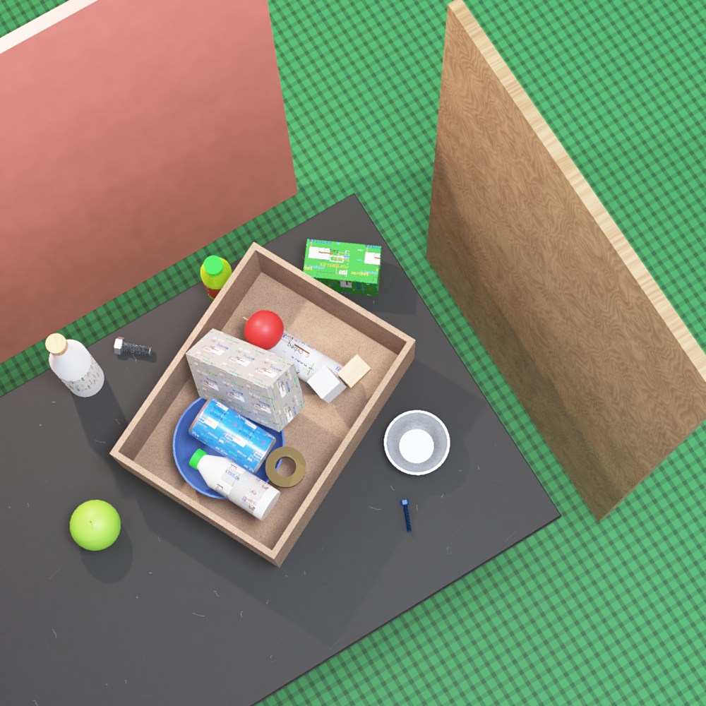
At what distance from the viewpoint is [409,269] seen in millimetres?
3163

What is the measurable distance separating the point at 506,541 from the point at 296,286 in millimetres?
526

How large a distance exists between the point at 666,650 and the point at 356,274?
3.568 feet

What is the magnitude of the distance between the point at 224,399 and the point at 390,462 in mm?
288

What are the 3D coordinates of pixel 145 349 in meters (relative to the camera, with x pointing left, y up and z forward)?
(0.337, 0.006, 2.440)

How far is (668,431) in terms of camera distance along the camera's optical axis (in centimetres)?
221.2

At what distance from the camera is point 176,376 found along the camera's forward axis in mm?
2363

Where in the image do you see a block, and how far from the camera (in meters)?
(354,371), 2.364 meters

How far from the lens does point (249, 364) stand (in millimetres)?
2264

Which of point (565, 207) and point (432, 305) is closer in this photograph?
point (565, 207)

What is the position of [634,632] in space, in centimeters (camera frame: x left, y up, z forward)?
(-55.5, -55.0, 297.0)

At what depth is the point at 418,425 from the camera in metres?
2.411

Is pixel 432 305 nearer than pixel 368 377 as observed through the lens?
No

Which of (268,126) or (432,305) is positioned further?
(432,305)

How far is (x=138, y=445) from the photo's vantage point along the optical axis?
7.835ft

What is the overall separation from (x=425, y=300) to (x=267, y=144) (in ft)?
1.650

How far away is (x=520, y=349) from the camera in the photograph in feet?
9.245

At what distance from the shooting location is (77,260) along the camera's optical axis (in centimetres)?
286.9
